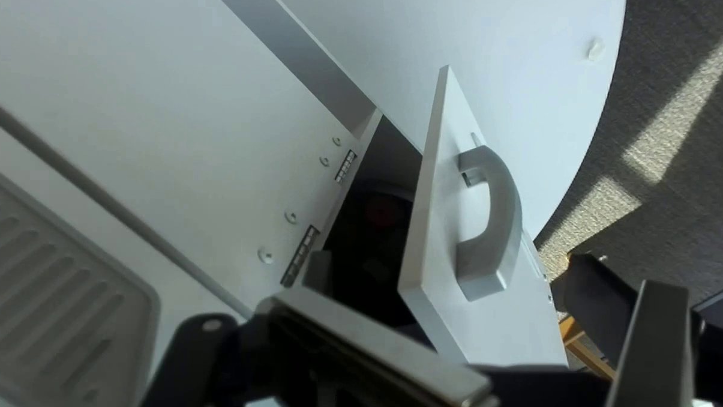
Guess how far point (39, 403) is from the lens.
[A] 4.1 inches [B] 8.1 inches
A
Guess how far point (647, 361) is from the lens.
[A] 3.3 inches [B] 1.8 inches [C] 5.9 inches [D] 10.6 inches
A
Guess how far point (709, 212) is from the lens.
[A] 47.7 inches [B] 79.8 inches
A
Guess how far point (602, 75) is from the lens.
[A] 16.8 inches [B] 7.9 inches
A
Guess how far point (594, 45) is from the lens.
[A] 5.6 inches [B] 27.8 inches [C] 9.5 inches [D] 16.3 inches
D
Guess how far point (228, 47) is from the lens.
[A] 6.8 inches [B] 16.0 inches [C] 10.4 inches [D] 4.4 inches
C
